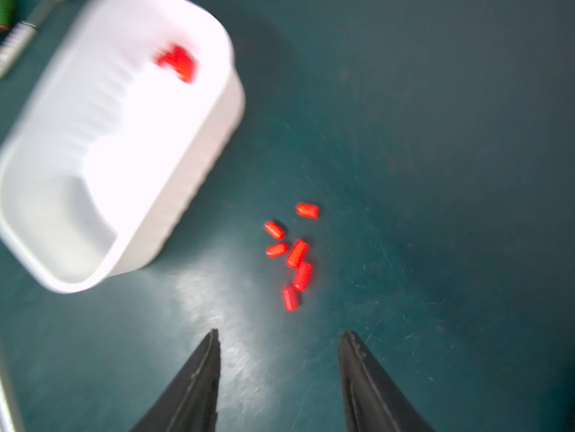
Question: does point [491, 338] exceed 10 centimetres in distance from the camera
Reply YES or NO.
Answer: YES.

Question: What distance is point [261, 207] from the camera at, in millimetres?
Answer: Approximately 248 millimetres.

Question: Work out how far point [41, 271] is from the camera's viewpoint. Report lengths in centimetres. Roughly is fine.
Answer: Roughly 19 centimetres.

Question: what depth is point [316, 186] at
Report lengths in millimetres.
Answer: Maybe 243 millimetres.

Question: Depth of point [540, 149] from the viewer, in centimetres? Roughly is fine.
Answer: Around 22 centimetres.

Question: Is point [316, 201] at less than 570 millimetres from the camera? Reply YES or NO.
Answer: YES.

